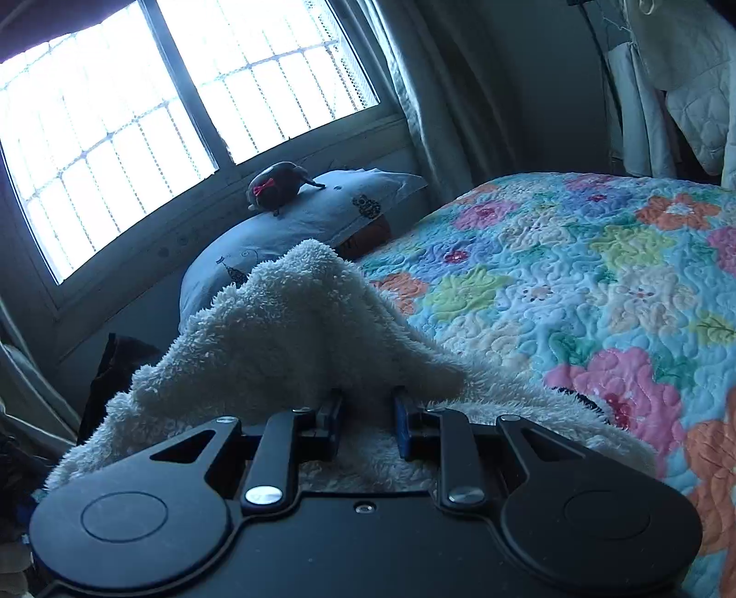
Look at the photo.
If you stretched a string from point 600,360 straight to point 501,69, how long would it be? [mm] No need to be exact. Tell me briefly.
Point 600,360 and point 501,69 sit about 1454 mm from each other.
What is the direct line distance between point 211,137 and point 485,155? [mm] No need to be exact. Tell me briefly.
Measured point to point, point 211,137 and point 485,155 are 937 mm apart.
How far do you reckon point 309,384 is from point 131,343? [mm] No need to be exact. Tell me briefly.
Measured in 3D, the distance from point 309,384 to point 131,343 is 542 mm.
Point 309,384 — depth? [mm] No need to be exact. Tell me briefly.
Along the camera's viewing axis, point 309,384 is 123 mm out.
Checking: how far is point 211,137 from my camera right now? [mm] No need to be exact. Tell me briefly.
Along the camera's viewing axis, point 211,137 is 911 mm out.
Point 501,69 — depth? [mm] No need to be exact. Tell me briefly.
The depth of point 501,69 is 1113 mm.
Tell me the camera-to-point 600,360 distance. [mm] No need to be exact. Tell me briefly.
The estimated depth of point 600,360 from the camera is 285 mm.
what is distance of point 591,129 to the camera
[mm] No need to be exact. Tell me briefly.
From where the picture was taken, point 591,129 is about 938 mm away.
